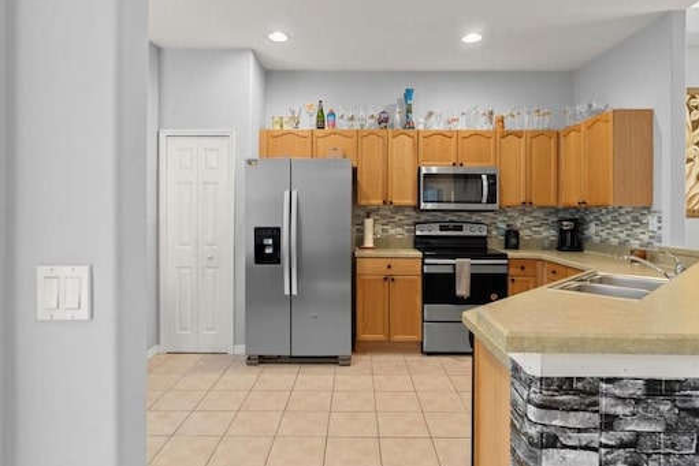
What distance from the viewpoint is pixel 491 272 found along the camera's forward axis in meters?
4.52

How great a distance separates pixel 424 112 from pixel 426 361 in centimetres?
259

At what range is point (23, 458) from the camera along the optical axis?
1055mm

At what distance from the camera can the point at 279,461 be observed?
101 inches

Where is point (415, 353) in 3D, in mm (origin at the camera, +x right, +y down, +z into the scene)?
(628, 1148, 4601)

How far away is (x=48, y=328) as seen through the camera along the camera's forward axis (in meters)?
1.06

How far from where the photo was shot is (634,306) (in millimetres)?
1463

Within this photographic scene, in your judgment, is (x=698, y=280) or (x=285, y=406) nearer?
(x=698, y=280)

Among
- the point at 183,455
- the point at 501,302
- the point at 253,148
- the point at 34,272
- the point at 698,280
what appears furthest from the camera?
the point at 253,148

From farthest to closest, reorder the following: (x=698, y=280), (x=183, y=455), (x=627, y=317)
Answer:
(x=183, y=455)
(x=698, y=280)
(x=627, y=317)

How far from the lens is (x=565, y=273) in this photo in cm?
411

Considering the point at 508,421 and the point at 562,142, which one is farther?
the point at 562,142

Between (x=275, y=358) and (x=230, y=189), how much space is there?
5.28 ft

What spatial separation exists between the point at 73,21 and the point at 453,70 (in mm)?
4555

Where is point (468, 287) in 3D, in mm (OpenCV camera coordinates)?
(1109, 507, 4470)

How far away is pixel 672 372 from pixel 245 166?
374 cm

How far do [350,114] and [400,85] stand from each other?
0.62 m

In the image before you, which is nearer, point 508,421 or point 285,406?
point 508,421

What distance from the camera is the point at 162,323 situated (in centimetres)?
453

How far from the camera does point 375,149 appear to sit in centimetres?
486

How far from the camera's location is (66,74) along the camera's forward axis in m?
1.04

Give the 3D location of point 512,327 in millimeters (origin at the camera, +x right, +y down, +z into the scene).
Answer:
(409, 236, 1206)

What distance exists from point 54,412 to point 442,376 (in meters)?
3.30
